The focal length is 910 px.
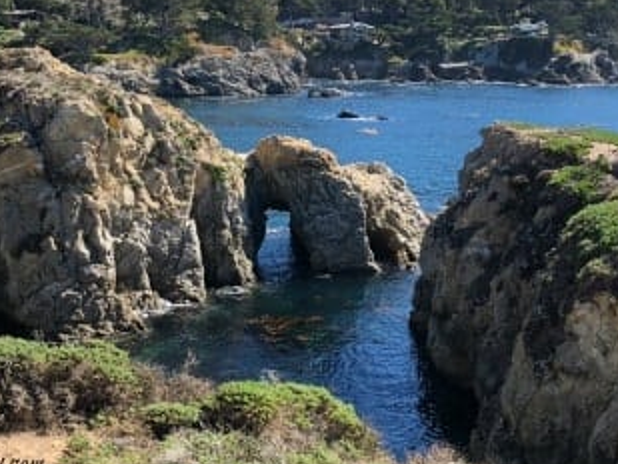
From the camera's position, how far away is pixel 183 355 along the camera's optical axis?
34.1 m

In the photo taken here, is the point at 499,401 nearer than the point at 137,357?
Yes

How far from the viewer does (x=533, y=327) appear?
2319 cm

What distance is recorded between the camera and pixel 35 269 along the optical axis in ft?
117

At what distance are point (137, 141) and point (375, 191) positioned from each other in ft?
51.4

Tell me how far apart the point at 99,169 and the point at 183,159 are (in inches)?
198

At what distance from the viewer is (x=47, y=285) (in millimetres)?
35471

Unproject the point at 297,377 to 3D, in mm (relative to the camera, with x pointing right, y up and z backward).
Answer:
(-415, -5063, -32005)

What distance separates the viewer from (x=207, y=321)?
3802 centimetres

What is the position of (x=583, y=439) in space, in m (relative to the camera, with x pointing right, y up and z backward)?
(6.08, -4.59, -20.28)

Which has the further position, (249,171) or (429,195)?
(429,195)

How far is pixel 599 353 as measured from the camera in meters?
20.6

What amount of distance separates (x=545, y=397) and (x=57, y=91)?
78.8ft

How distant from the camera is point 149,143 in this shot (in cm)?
3975

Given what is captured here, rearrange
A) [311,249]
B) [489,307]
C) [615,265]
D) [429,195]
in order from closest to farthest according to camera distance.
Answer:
1. [615,265]
2. [489,307]
3. [311,249]
4. [429,195]

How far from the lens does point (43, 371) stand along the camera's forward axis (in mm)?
13752

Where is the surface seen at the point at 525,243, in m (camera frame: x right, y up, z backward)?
(6.59, -0.33, -27.79)

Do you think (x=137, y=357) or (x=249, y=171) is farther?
(x=249, y=171)

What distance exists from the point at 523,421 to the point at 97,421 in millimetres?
12075

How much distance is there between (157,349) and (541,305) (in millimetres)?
16454

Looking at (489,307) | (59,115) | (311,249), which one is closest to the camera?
(489,307)

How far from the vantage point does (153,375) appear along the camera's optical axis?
1521cm

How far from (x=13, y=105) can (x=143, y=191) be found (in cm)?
627
